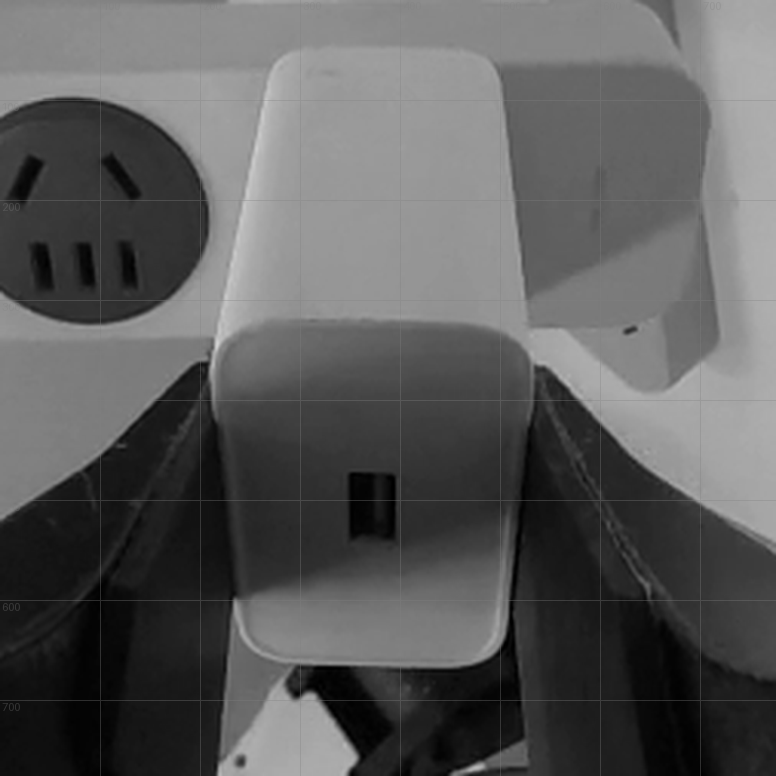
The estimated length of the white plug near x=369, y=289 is 3.0 in.
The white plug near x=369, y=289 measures 1.2 in across.
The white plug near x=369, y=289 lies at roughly 4.6 in from the camera.
